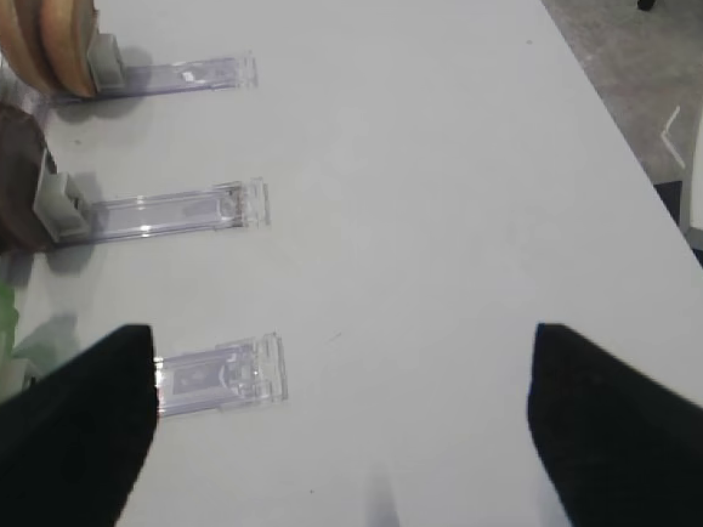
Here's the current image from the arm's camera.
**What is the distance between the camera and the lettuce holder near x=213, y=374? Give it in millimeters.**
Its depth is about 343 mm.

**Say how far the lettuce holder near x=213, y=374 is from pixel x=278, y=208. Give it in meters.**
The distance is about 0.126 m.

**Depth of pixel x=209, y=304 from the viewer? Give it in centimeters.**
About 37.0 cm.

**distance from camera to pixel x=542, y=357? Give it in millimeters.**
Close to 116 mm.

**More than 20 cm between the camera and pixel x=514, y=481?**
Yes.

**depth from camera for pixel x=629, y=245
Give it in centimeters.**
Depth: 38.9 cm.

